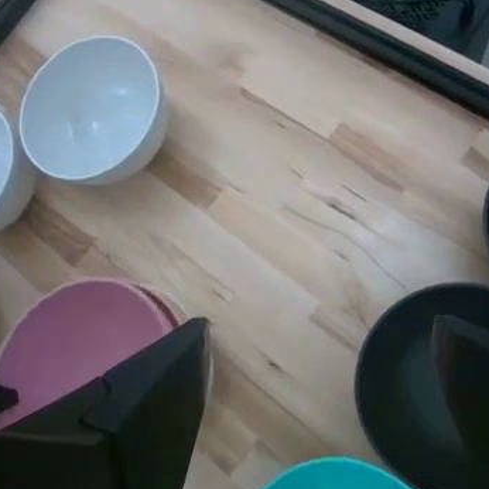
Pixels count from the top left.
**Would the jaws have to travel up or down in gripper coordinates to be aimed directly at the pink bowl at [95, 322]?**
down

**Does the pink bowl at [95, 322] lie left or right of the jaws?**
left

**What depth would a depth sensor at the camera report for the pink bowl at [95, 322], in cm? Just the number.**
36

